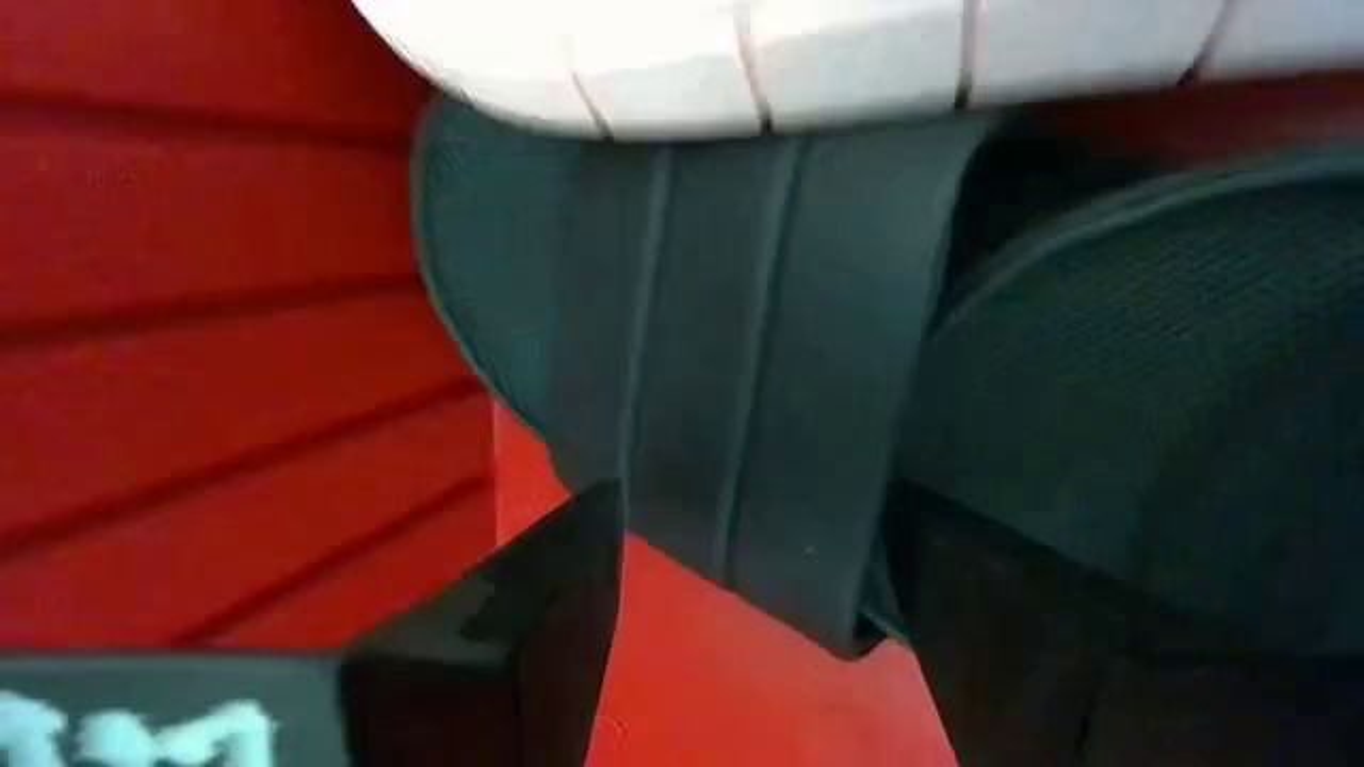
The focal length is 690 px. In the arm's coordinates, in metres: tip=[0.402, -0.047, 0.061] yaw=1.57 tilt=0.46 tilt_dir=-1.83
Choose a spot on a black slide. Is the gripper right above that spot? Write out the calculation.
Black slide: pixel (725, 405)
Going straight down, the gripper lands at: (750, 503)
Offset right in the image ~ -0.004 m
Offset up in the image ~ 0.016 m
Image right, in the arm's axes = (cos(yaw), sin(yaw)) = (cos(1.57), sin(1.57)) = (0.001, 1.000)
Image up, in the arm's axes = (-sin(yaw), cos(yaw)) = (-1.000, 0.001)
Move = offset right * image right + offset up * image up = -0.004 * (0.001, 1.000) + 0.016 * (-1.000, 0.001) = (-0.016, -0.004) m
Target = tip + move = (0.402, -0.047) + (-0.016, -0.004) = (0.386, -0.051) m
Length of the move = sqrt((-0.016)**2 + (-0.004)**2) = 0.016 m
Lined up (within 0.02 m)? 0.016 < 0.02, so yes
